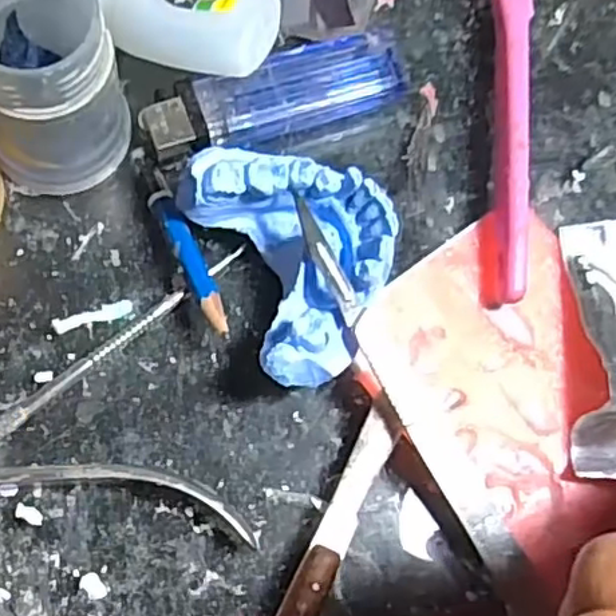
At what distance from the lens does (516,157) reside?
243 mm

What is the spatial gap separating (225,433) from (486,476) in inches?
2.94

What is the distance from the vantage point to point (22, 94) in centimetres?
19.5

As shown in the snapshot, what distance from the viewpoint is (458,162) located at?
25.7 cm

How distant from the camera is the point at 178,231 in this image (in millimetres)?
224

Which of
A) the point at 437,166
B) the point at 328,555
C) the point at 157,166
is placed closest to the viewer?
the point at 328,555

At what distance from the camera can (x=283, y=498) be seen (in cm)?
20.9

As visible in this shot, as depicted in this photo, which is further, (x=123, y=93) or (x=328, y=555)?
(x=123, y=93)

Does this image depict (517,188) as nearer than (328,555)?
No

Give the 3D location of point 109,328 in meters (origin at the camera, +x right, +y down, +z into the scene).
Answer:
(-0.060, 0.006, 0.219)

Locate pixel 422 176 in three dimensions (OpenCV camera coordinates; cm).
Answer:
(3.4, -4.0, 25.3)

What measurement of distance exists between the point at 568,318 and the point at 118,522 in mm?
144

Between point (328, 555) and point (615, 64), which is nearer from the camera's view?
point (328, 555)

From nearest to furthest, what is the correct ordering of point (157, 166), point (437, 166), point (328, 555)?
1. point (328, 555)
2. point (157, 166)
3. point (437, 166)

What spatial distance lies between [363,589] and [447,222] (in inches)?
4.53

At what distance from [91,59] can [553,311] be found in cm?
14.9

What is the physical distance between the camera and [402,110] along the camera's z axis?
0.260 metres

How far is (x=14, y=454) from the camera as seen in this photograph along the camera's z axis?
201 millimetres

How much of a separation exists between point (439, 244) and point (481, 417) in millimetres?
55

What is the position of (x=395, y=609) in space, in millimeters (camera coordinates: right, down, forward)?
(24, 83, 203)

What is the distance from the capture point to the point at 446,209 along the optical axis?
251 mm

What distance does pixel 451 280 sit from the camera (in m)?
0.239

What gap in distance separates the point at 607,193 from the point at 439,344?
0.250 ft
